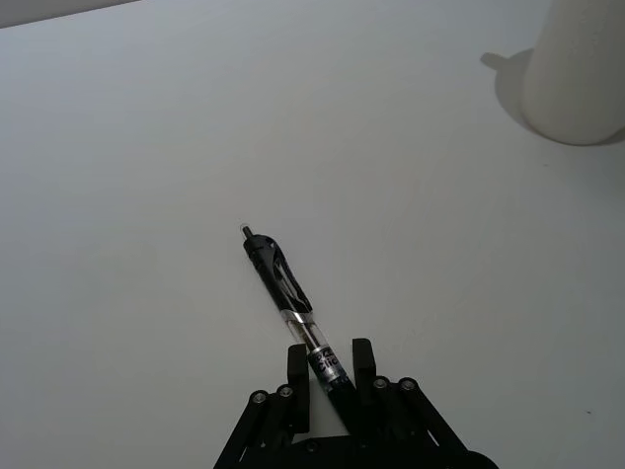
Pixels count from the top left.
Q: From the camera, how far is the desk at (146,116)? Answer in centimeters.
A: 23.8 cm
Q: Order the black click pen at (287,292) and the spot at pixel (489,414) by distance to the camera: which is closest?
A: the spot at pixel (489,414)
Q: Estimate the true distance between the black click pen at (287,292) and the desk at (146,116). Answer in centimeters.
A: 14.6 cm
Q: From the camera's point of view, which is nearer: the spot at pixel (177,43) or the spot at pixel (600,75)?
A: the spot at pixel (600,75)
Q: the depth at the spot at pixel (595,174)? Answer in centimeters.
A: 20.5 cm
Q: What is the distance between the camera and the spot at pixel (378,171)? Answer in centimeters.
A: 21.3 cm
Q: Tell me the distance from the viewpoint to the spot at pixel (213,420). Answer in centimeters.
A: 16.1 cm
